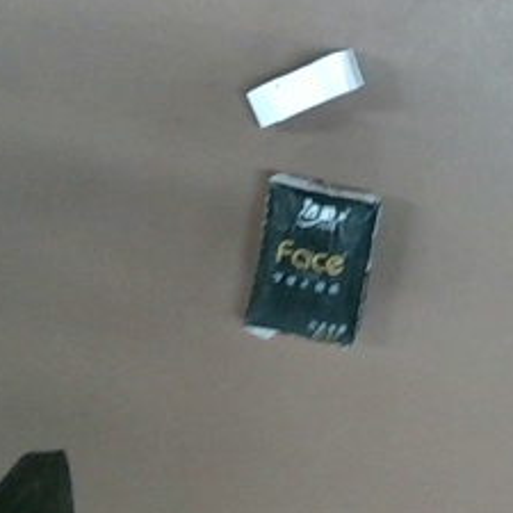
How wide is the black packet at (311, 274), so I know how far to open the claw in centimeters? Number only.
=> 5.0
please estimate depth for the black packet at (311, 274)
Answer in centimeters. Number only.
=> 41.2
From end to end, how long is the black packet at (311, 274) in centimeters? Number only.
=> 7.2
